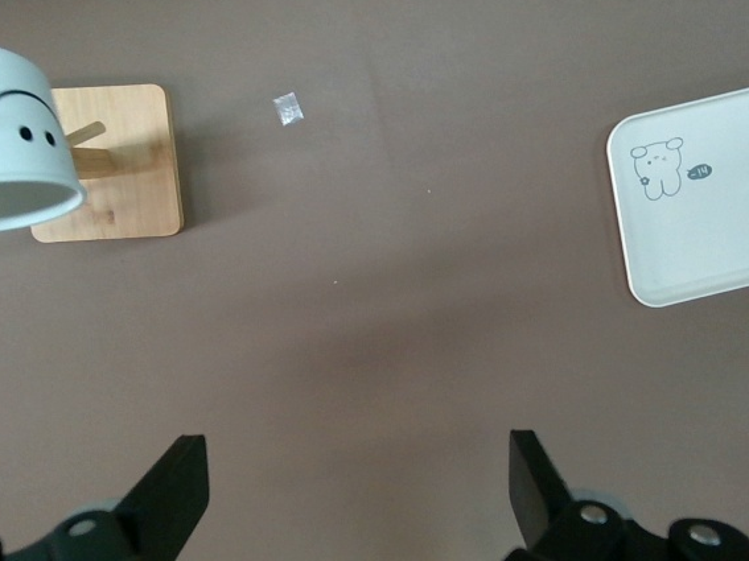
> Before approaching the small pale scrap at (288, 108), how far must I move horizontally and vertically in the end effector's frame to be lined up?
102 millimetres left and 178 millimetres up
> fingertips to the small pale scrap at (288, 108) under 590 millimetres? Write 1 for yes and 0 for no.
1
